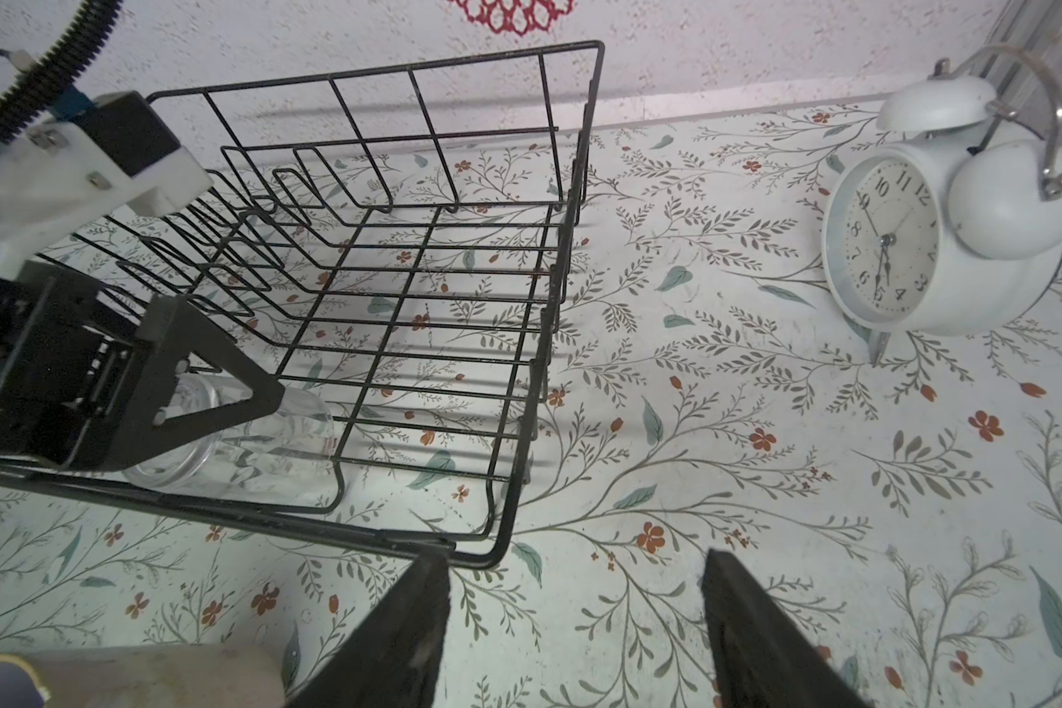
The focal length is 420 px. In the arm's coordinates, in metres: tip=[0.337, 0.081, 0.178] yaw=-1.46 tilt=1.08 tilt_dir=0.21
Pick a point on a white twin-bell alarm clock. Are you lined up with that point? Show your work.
White twin-bell alarm clock: at (924, 243)
Going straight down, the gripper lands at: (628, 617)
Offset right in the picture ~ 0.179 m
Offset up in the picture ~ 0.154 m
Picture right, in the arm's axes = (cos(yaw), sin(yaw)) = (cos(-1.46), sin(-1.46)) = (0.111, -0.994)
Picture up, in the arm's axes = (-sin(yaw), cos(yaw)) = (0.994, 0.111)
Move = offset right * picture right + offset up * picture up = 0.179 * (0.111, -0.994) + 0.154 * (0.994, 0.111) = (0.173, -0.161) m
New position = tip + move = (0.337, 0.081) + (0.173, -0.161) = (0.510, -0.080) m
Distance to move = sqrt(0.173**2 + (-0.161)**2) = 0.236 m
Lined up (within 0.02 m)? 0.236 >= 0.02, so no
